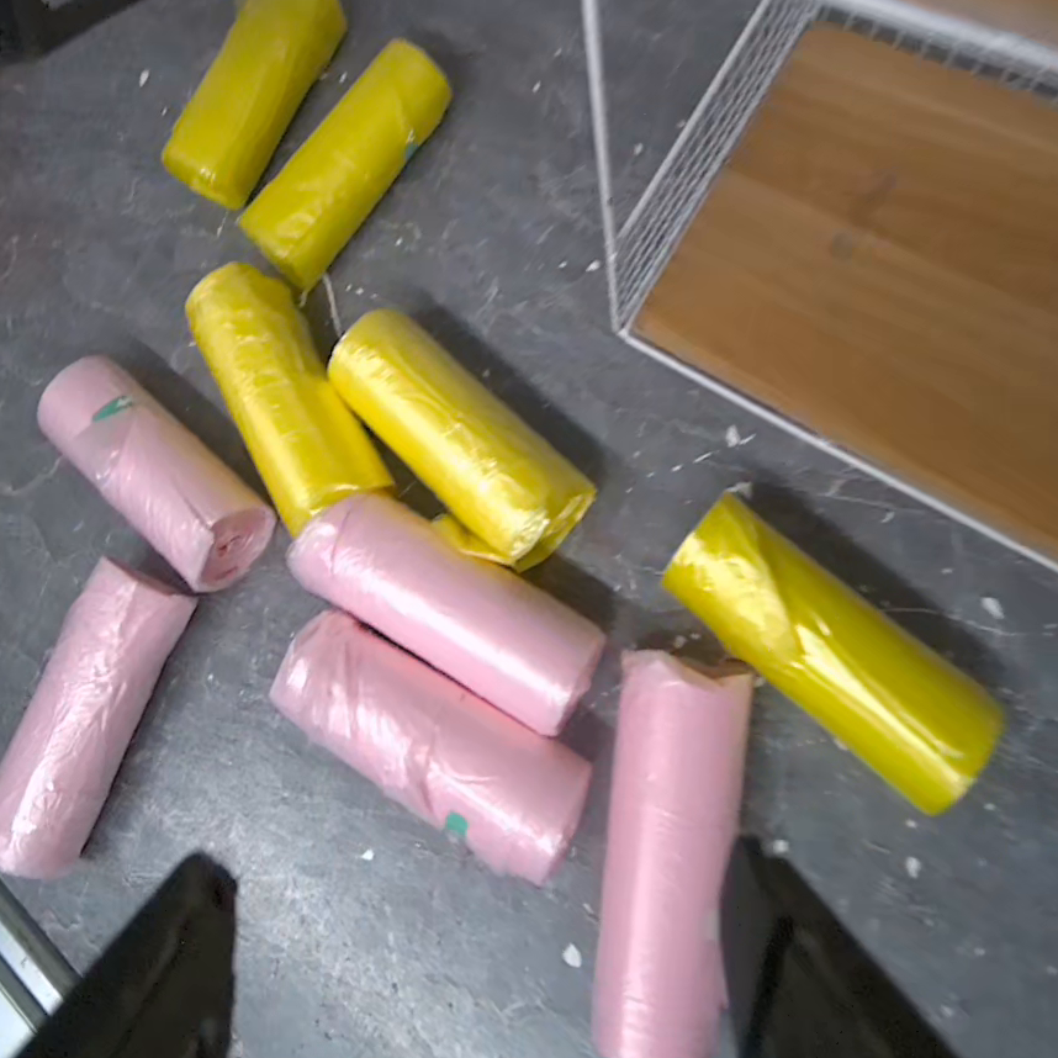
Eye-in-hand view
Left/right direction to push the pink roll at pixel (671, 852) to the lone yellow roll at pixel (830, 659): right.
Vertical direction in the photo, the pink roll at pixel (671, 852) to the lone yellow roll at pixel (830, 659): up.
